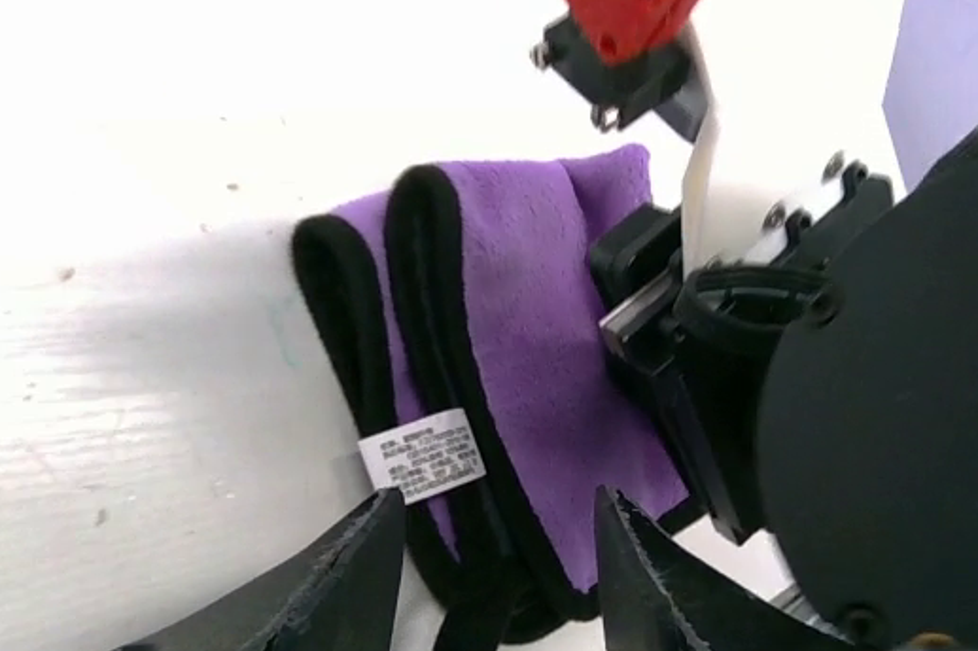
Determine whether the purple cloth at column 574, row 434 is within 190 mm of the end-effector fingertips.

yes

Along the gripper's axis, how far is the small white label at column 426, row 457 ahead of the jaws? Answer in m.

approximately 0.042 m

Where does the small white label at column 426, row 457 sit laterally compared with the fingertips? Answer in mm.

24 mm left

